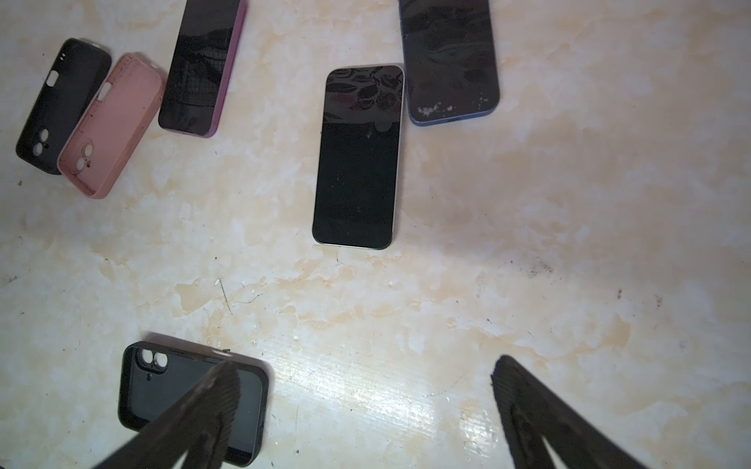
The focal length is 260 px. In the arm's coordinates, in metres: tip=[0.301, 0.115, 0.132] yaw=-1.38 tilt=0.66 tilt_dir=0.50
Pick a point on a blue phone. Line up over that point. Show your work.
Blue phone: at (451, 61)
Going straight down, the gripper lands at: (395, 314)
Offset right in the picture ≈ 0.050 m
Offset up in the picture ≈ 0.191 m
Picture right, in the arm's axes = (cos(yaw), sin(yaw)) = (cos(-1.38), sin(-1.38)) = (0.190, -0.982)
Picture up, in the arm's axes = (-sin(yaw), cos(yaw)) = (0.982, 0.190)
Move = offset right * picture right + offset up * picture up = 0.050 * (0.190, -0.982) + 0.191 * (0.982, 0.190) = (0.197, -0.013) m
Goal = tip + move = (0.301, 0.115) + (0.197, -0.013) = (0.498, 0.102) m
Distance to move = sqrt(0.197^2 + (-0.013)^2) = 0.197 m
Lined up before the move (within 0.02 m)? 0.197 >= 0.02, so no
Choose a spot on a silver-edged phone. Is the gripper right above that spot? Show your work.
Silver-edged phone: at (357, 162)
Going straight down, the gripper lands at: (395, 314)
Offset right in the picture ≈ -0.029 m
Offset up in the picture ≈ 0.118 m
Picture right, in the arm's axes = (cos(yaw), sin(yaw)) = (cos(-1.38), sin(-1.38)) = (0.190, -0.982)
Picture up, in the arm's axes = (-sin(yaw), cos(yaw)) = (0.982, 0.190)
Move = offset right * picture right + offset up * picture up = -0.029 * (0.190, -0.982) + 0.118 * (0.982, 0.190) = (0.110, 0.051) m
Goal = tip + move = (0.301, 0.115) + (0.110, 0.051) = (0.411, 0.166) m
Distance to move = sqrt(0.110^2 + 0.051^2) = 0.121 m
Lined up (within 0.02 m)? 0.121 >= 0.02, so no
